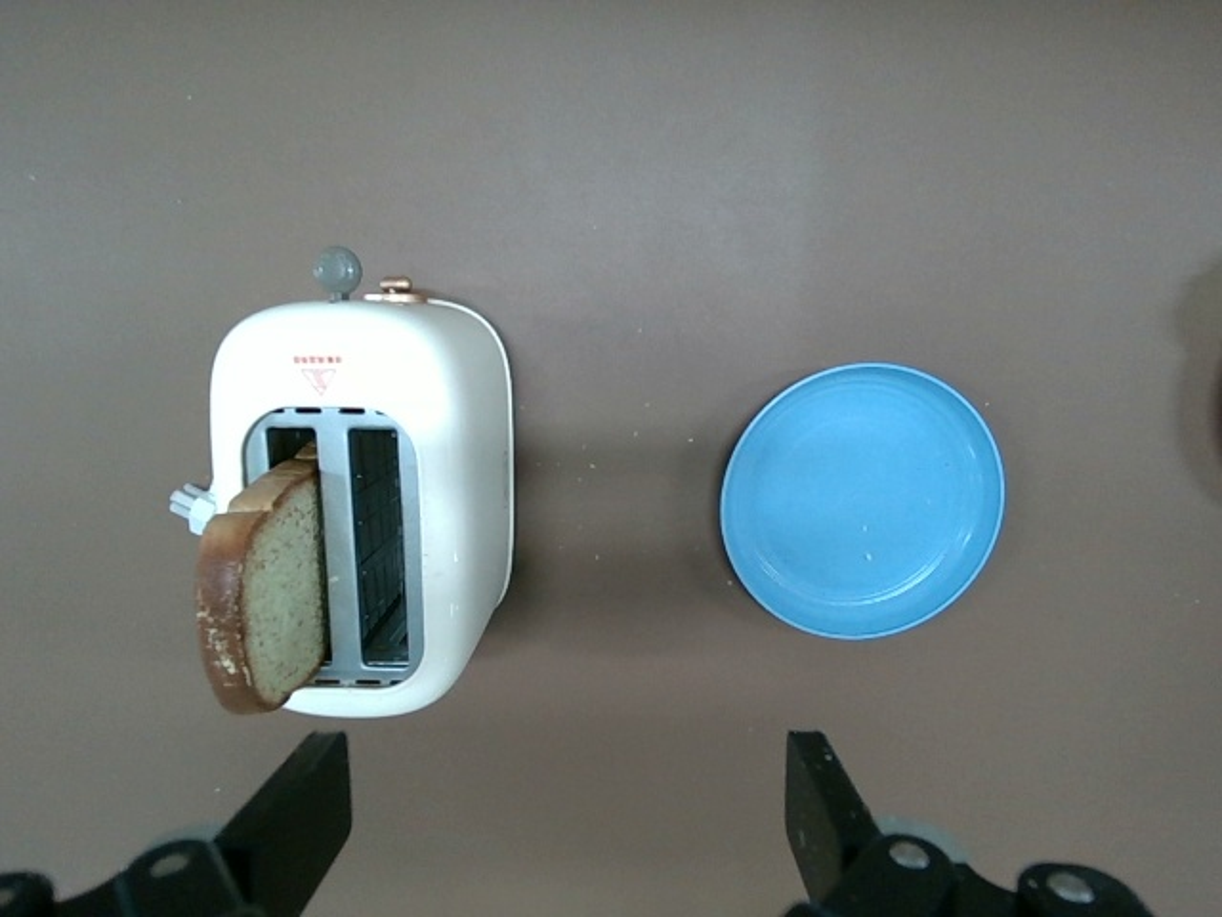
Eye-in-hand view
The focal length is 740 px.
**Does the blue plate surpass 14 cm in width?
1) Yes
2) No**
1)

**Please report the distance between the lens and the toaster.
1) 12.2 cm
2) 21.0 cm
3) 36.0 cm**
3)

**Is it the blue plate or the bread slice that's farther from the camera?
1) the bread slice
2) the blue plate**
2)

